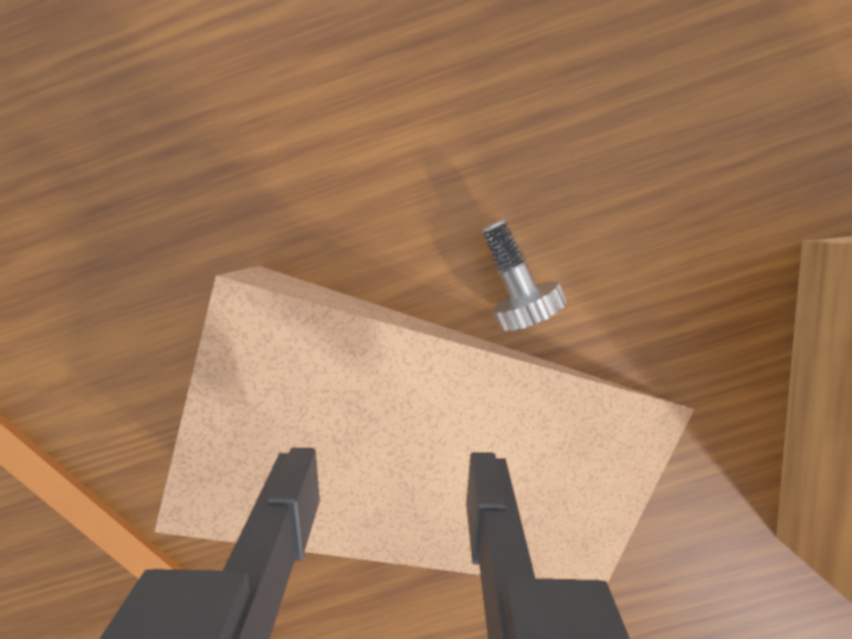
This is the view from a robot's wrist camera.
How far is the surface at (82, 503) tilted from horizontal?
1 deg
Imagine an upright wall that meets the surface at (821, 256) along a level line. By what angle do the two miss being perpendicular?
90 deg
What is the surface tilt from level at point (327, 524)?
11 deg
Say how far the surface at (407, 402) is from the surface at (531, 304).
5 cm
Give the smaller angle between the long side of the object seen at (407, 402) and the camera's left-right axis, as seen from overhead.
19 deg
